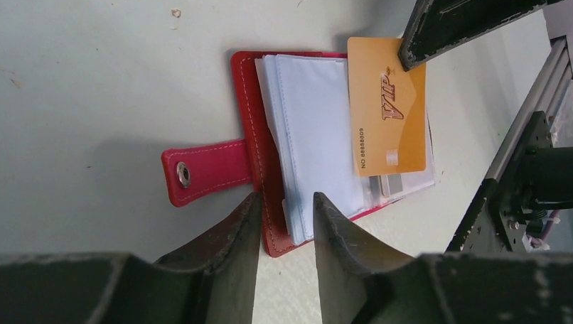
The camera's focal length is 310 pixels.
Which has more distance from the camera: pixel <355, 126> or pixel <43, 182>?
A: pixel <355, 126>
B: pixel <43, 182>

A

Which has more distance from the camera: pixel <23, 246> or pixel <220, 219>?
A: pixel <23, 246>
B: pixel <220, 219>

B

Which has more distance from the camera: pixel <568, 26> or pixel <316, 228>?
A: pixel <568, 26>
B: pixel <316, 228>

A

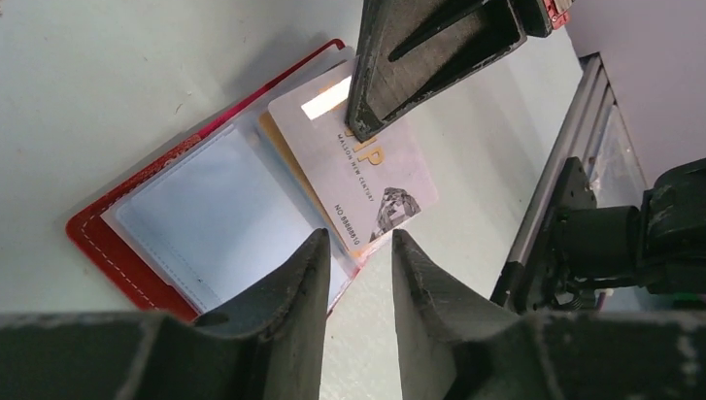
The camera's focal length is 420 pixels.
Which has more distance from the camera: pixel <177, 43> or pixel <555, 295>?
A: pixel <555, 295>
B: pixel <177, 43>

A

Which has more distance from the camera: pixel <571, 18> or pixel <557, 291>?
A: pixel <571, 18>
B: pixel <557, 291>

A

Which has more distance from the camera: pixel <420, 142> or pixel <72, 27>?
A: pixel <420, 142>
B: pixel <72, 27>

A

